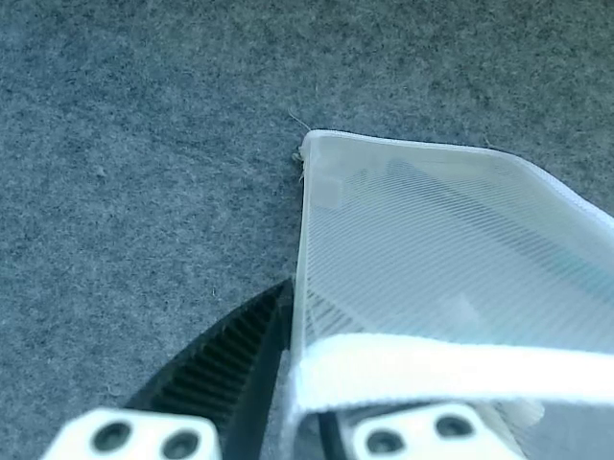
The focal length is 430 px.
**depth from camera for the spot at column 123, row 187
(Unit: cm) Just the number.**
27.0

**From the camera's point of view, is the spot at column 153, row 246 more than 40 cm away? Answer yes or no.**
No

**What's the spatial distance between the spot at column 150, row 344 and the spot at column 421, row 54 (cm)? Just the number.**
24.8

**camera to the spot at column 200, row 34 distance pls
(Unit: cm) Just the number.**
27.8

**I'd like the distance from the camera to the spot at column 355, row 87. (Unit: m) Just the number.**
0.276

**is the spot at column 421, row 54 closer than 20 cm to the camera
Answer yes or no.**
No

